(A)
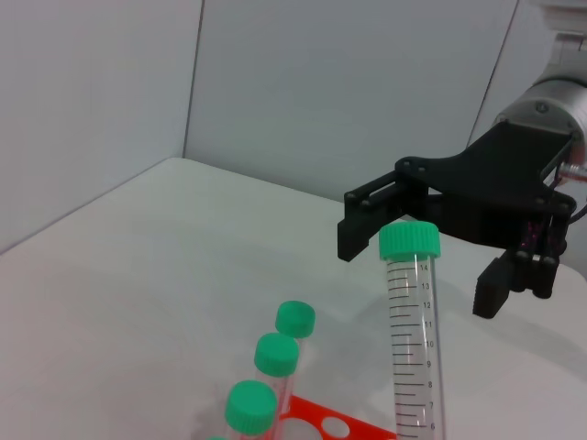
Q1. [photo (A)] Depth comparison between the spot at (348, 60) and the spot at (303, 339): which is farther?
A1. It's the spot at (348, 60).

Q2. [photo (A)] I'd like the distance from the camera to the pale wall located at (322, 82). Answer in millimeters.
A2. Looks like 748 mm.

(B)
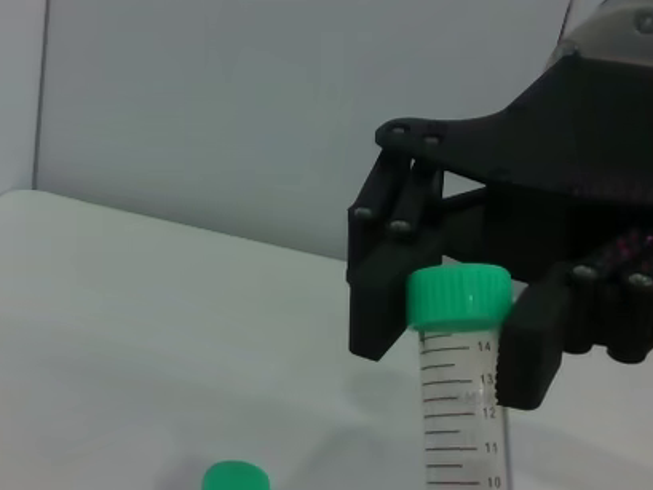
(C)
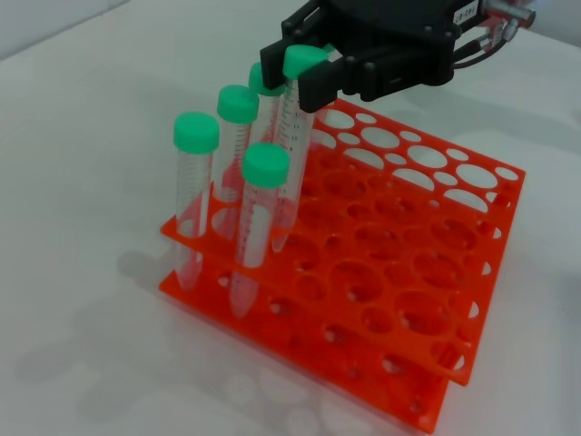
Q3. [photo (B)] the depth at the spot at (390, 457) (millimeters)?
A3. Its depth is about 533 mm.

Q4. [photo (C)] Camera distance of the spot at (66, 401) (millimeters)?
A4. Close to 263 mm.

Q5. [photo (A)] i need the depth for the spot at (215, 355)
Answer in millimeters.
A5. 431 mm.

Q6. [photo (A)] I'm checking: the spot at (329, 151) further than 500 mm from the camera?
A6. yes

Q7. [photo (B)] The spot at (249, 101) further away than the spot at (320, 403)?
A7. yes

